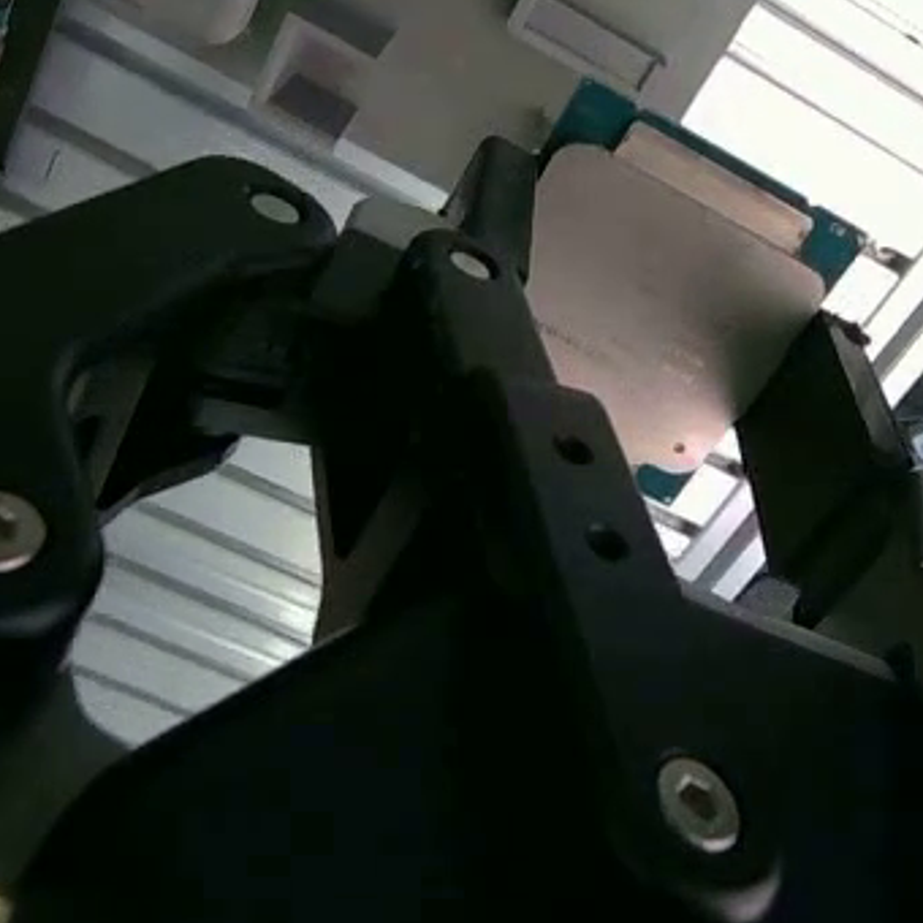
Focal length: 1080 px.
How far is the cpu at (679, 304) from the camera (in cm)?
15.3
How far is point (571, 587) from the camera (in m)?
0.07
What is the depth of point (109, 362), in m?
0.08
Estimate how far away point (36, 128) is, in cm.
41.7
